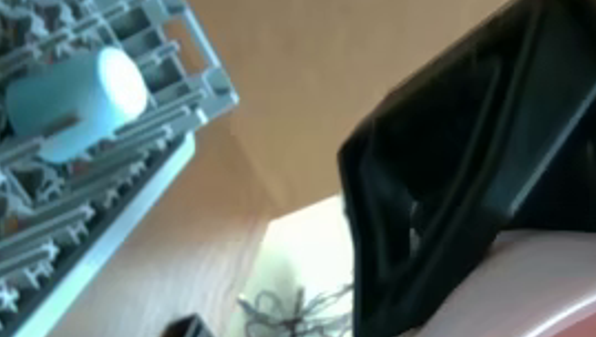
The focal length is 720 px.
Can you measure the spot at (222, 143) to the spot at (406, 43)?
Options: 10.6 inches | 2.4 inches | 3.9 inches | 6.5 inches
10.6 inches
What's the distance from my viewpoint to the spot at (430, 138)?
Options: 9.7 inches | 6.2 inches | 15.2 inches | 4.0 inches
6.2 inches
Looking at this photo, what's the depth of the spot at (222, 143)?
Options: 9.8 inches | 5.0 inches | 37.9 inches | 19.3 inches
37.9 inches
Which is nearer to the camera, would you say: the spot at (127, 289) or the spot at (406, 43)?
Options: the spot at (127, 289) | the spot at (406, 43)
the spot at (127, 289)
